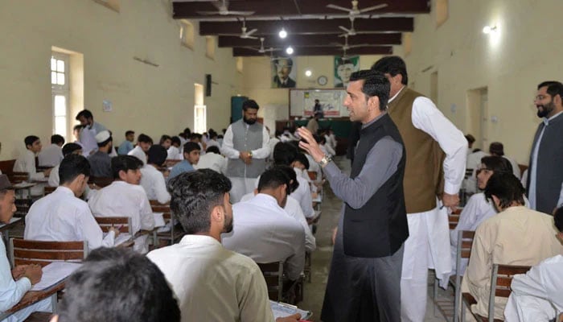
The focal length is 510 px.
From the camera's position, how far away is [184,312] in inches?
57.3

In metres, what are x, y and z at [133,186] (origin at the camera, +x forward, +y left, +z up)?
(3.94, 1.15, -0.20)

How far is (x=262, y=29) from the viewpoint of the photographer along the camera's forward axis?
50.3 ft

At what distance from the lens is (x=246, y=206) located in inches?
115

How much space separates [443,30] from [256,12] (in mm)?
4523

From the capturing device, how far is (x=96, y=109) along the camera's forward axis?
30.6 feet

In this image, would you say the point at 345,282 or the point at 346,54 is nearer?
the point at 345,282

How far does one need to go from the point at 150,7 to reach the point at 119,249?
1197 cm

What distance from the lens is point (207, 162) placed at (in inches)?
251

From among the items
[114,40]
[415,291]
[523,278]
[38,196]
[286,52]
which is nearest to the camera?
[523,278]

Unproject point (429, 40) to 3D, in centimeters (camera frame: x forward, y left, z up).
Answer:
(1323, -386, 315)

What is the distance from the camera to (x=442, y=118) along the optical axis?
2.53m

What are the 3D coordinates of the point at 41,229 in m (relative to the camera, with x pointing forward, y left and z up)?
(2.96, 1.41, -0.40)

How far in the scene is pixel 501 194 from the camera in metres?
2.79

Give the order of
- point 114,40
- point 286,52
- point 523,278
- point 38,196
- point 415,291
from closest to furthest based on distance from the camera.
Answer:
point 523,278
point 415,291
point 38,196
point 114,40
point 286,52

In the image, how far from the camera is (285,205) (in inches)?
138

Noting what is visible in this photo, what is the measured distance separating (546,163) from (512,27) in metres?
4.49

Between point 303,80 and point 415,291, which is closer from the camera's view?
point 415,291

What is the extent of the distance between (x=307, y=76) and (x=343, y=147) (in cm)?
444

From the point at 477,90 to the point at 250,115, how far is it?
19.8 ft

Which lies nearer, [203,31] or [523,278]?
[523,278]

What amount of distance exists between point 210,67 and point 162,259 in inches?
634

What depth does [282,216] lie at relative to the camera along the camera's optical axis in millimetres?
2922
